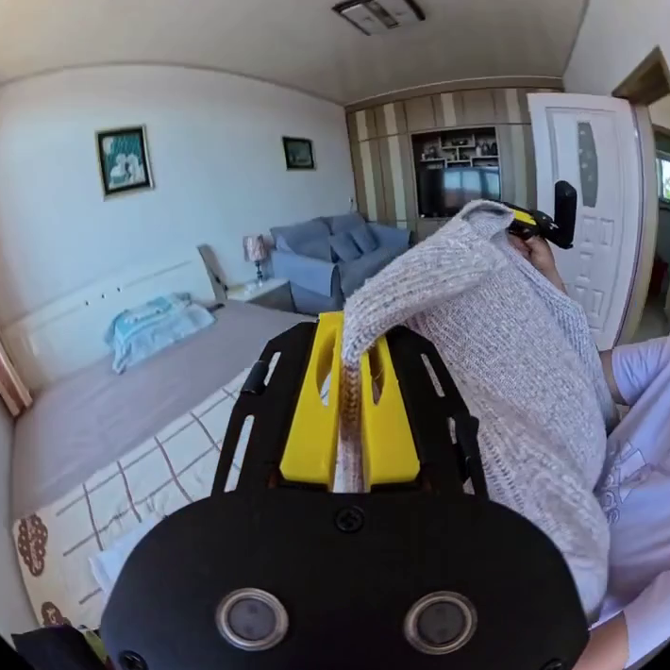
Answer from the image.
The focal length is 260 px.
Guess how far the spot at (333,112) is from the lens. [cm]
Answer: It's roughly 346.7 centimetres from the lens.
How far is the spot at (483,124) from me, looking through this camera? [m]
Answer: I'd estimate 2.744 metres.
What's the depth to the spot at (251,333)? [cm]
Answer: It's about 172.4 centimetres away.
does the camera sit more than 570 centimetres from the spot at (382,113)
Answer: no
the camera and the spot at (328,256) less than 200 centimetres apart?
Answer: no
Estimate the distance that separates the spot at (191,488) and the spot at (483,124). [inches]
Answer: About 194.3 inches, straight-line.
